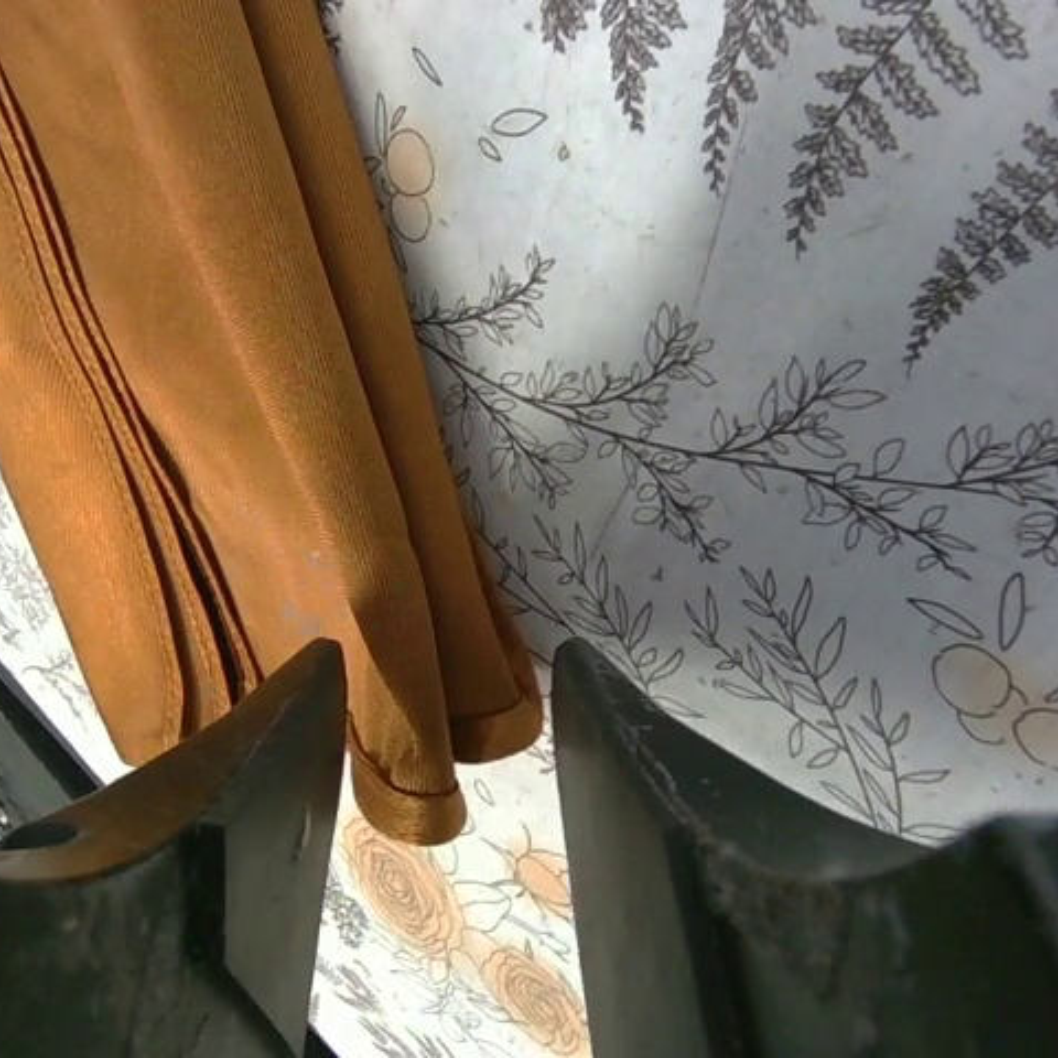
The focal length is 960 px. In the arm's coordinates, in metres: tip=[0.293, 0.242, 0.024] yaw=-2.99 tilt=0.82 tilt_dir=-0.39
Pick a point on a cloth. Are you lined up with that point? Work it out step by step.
Cloth: pixel (109, 142)
Where the gripper would land if it went straight down: (447, 657)
Gap right in the picture ~ -0.097 m
Gap up in the picture ~ 0.069 m
Picture right, in the arm's axes = (cos(yaw), sin(yaw)) = (cos(-2.99), sin(-2.99)) = (-0.989, -0.151)
Picture up, in the arm's axes = (-sin(yaw), cos(yaw)) = (0.151, -0.989)
Move = gap right * picture right + gap up * picture up = -0.097 * (-0.989, -0.151) + 0.069 * (0.151, -0.989) = (0.106, -0.054) m
Target = tip + move = (0.293, 0.242) + (0.106, -0.054) = (0.399, 0.188) m
Distance to move = sqrt(0.106**2 + (-0.054)**2) = 0.119 m
Lined up (within 0.02 m)? 0.119 >= 0.02, so no
